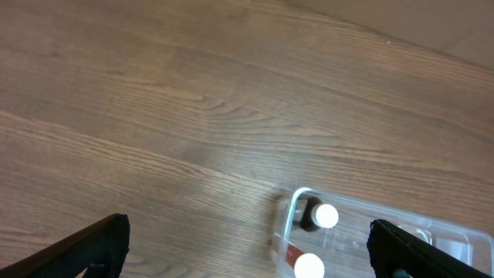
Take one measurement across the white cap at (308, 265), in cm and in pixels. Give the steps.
Physical size ≈ 3.3 cm
Edge pixels: (294, 265), (323, 265)
Size in the image = 323 - 294 = 29 px
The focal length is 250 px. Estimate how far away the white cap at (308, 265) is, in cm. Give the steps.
Depth = focal length × physical size / size in the image = 250 × 3.3 / 29 = 28.4 cm
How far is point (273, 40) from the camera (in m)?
0.500
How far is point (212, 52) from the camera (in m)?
0.475
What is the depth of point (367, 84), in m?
0.510
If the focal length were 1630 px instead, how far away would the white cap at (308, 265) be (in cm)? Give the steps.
Depth = focal length × physical size / size in the image = 1630 × 3.3 / 29 = 185.5 cm
